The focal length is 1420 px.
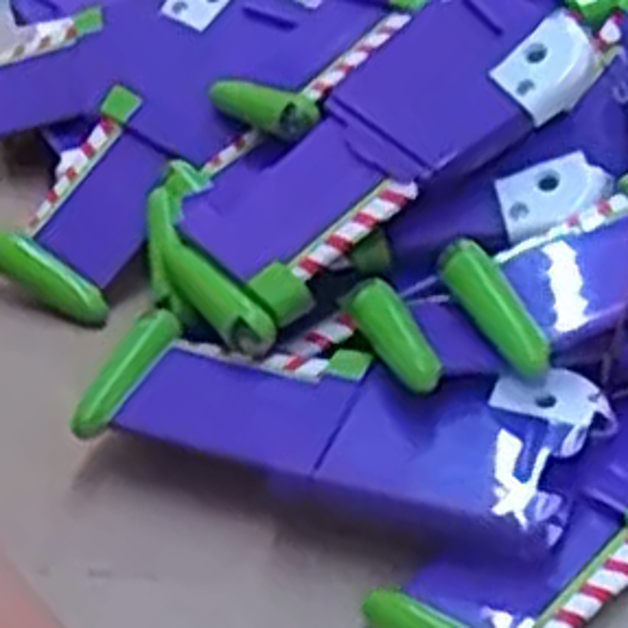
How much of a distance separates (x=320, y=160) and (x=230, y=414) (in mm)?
75

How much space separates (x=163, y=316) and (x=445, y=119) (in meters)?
0.09

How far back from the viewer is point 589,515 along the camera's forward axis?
32.1 cm

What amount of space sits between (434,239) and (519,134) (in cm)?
3.5

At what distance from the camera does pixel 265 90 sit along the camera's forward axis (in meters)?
0.40

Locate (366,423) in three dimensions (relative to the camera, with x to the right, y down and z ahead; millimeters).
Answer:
(12, 25, 335)

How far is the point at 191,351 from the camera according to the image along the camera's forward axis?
36.3 cm

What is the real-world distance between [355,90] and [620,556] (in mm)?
146

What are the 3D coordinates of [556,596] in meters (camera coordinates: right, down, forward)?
(0.051, 0.059, 0.305)

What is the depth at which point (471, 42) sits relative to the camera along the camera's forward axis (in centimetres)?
37.4

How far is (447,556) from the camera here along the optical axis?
1.036 ft

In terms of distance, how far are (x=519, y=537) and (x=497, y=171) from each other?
0.10m

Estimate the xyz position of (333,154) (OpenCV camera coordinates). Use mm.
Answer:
(5, -43, 378)

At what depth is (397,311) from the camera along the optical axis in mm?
341

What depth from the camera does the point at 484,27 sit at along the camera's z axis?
0.37 m

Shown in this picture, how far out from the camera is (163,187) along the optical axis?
0.39m

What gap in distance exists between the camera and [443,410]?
0.33 m
